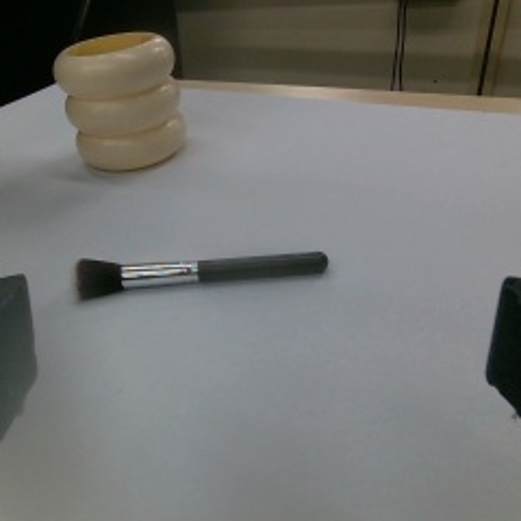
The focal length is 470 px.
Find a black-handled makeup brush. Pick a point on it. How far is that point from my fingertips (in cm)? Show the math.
Where the fingertips would meet: pixel (254, 287), depth: about 11.2 cm
Black-handled makeup brush: pixel (103, 276), depth: about 27.8 cm
Ahead = object depth - fingertip depth = 27.8 - 11.2 = 16.6 cm
Right of the fingertips: about -7.6 cm
Down from the fingertips: about 0.4 cm
Total distance = sqrt(ahead^2 + right^2 + down^2) = sqrt(16.6^2 + (-7.6)^2 + 0.4^2) = 18.3 cm
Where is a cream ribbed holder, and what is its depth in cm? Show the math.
Position in the image: (113, 70)
Edge pixels: (68, 113), (179, 90)
Span in the image = sqrt((179 - 68)^2 + (113 - 90)^2) = 113 px
Actual span: about 9.5 cm
Distance = focal length * actual span / span in the image = 470 * 9.5 / 113 = 39.5 cm
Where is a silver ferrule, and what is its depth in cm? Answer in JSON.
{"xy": [157, 274], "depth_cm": 27.6}
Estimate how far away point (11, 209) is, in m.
0.387
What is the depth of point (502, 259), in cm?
25.6
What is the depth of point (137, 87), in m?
0.376
